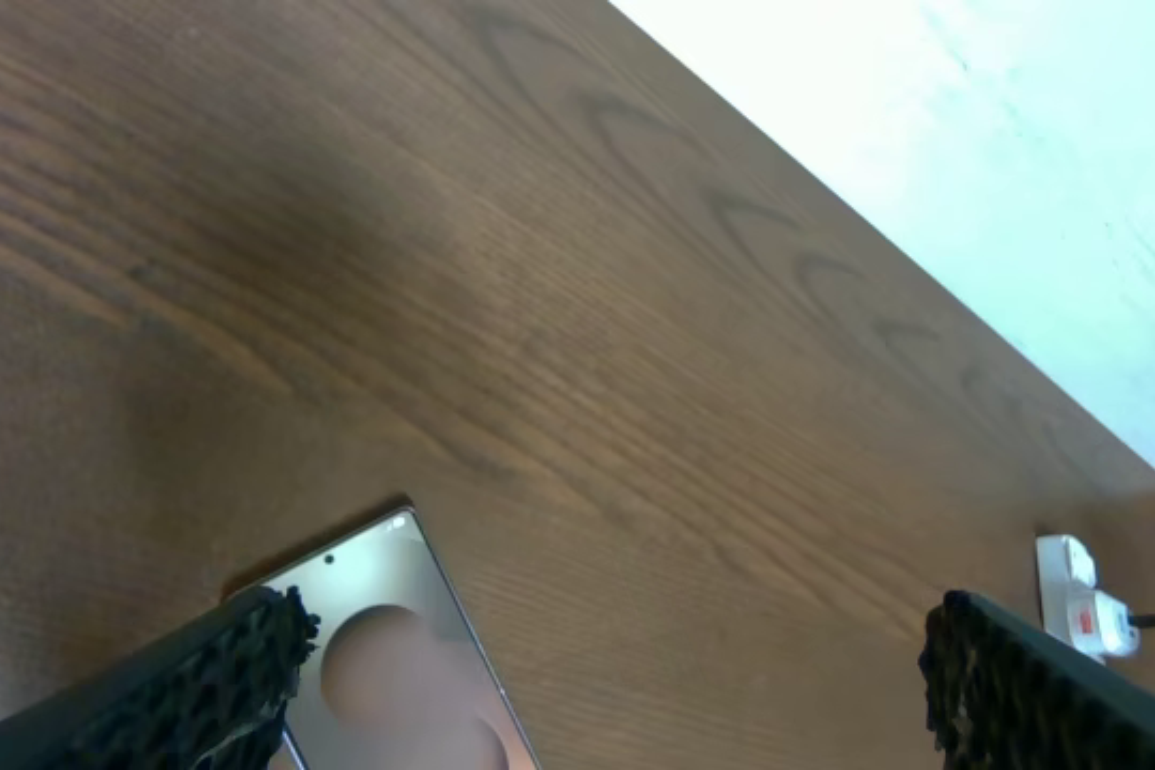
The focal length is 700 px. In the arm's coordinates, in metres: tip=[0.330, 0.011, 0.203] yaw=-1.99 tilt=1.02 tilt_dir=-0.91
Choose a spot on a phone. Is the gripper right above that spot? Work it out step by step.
Phone: pixel (401, 706)
Going straight down, the gripper lands at: (258, 653)
Error right in the picture ≈ 0.053 m
Error up in the picture ≈ -0.018 m
Picture right, in the arm's axes = (cos(yaw), sin(yaw)) = (cos(-1.99), sin(-1.99)) = (-0.407, -0.913)
Picture up, in the arm's axes = (-sin(yaw), cos(yaw)) = (0.913, -0.407)
Move = error right × picture right + error up × picture up = 0.053 × (-0.407, -0.913) + (-0.018) × (0.913, -0.407) = (-0.038, -0.041) m
Target = tip + move = (0.330, 0.011) + (-0.038, -0.041) = (0.292, -0.030) m
Length of the move = √((-0.038)² + (-0.041)²) = 0.056 m
Lined up (within 0.02 m)? 0.056 ≥ 0.02, so no
